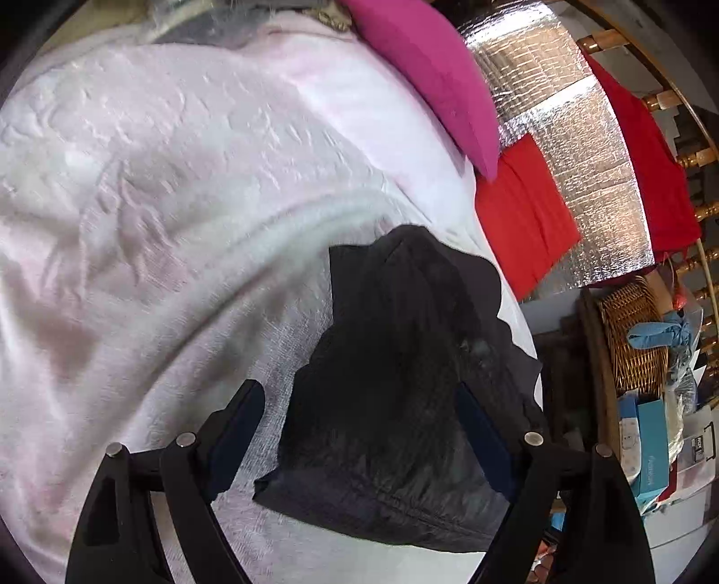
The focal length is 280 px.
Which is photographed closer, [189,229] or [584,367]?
[189,229]

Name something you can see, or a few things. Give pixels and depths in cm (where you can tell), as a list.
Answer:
- magenta pillow [431, 76]
- pale pink-white bedspread [157, 202]: 12.4 cm
- silver foil panel [584, 179]
- wicker basket [633, 366]
- red cushion [521, 210]: 63.3 cm

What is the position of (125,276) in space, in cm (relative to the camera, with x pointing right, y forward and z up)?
(-11.8, 10.2, 1.6)

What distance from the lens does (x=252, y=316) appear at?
147mm

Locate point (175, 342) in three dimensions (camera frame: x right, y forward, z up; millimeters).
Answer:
(-88, 112, -16)

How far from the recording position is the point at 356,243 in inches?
9.41

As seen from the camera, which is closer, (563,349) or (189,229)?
(189,229)

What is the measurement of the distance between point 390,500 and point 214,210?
0.633 ft

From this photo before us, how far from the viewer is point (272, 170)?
0.193 meters

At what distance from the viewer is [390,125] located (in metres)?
0.335

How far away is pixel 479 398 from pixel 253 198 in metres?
0.180

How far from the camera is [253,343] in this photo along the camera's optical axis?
145 millimetres

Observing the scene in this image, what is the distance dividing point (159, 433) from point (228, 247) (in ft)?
0.359

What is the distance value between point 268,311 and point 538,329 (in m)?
1.264

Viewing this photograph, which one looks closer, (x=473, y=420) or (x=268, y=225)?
(x=473, y=420)

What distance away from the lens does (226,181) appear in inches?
6.34

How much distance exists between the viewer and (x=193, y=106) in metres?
0.156

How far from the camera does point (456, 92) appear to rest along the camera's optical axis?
28.7cm
